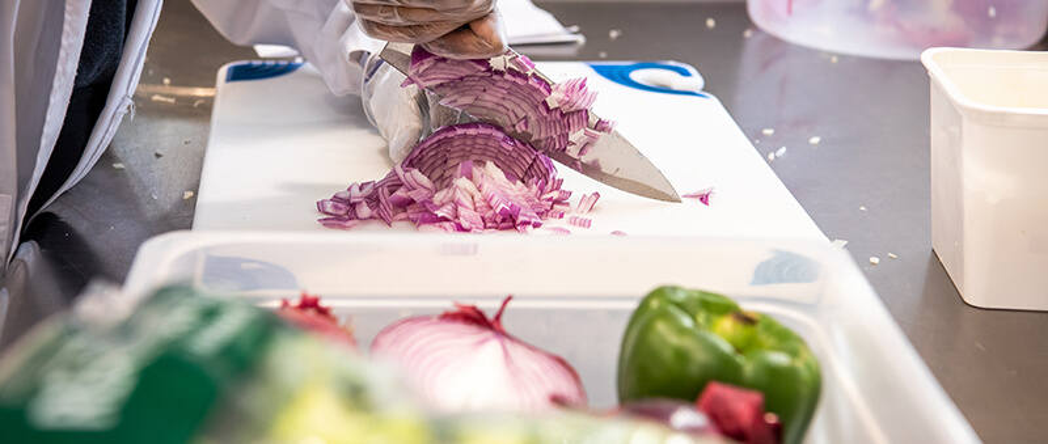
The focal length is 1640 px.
How far apart are the white cutting board at <339, 151> and the knife at <601, 152> in real space, point to point (mm)? Use a full sentence.
Answer:
In the real scene, the white cutting board at <339, 151> and the knife at <601, 152> are separated by 165 millimeters, point to point.
How much distance lies between the point at <594, 305> and the point at <173, 373>, point to point (mm)? Use a full sentence.
Answer:
A string stretched from the point at <594, 305> to the point at <173, 373> would measure 177 millimeters.
How much distance separates the camera from the knife at <601, 152> (mm)? Use a full sentence.
Answer:
The distance between the lens and the knife at <601, 152> is 850 millimeters.
